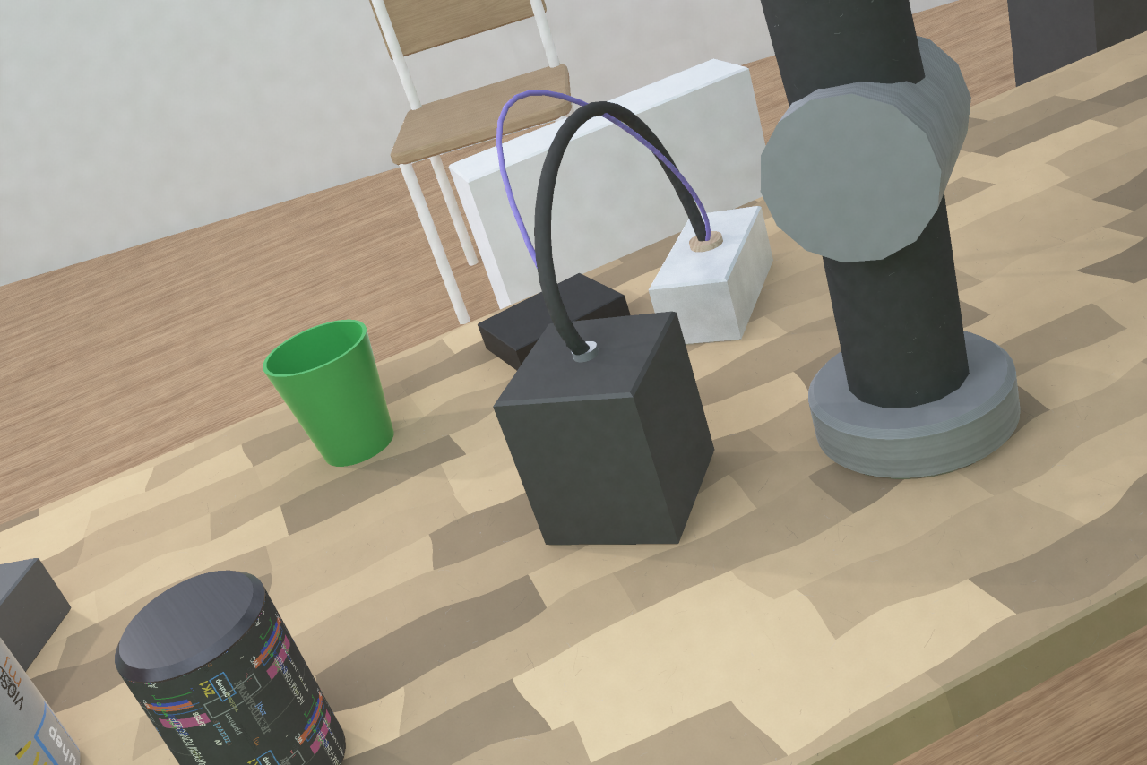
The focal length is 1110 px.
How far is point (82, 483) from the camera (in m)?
2.646
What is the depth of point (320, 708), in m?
0.556
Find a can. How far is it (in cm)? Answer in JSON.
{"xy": [227, 677], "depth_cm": 50.4}
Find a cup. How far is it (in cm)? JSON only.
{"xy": [333, 391], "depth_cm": 80.0}
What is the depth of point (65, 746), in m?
0.614
